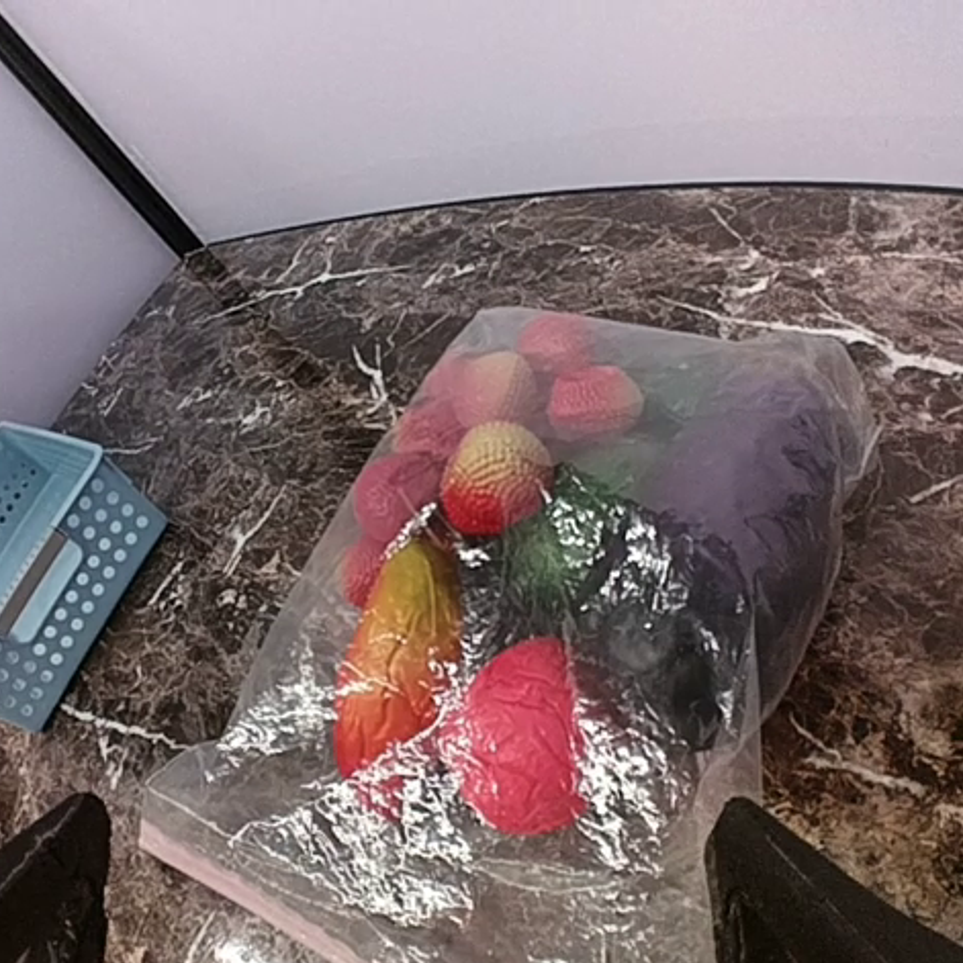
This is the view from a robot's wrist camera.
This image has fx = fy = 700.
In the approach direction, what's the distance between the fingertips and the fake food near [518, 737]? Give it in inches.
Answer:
~3.8 in
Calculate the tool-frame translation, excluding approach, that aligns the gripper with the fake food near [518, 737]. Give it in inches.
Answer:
Right by 1.4 in; down by 3.0 in
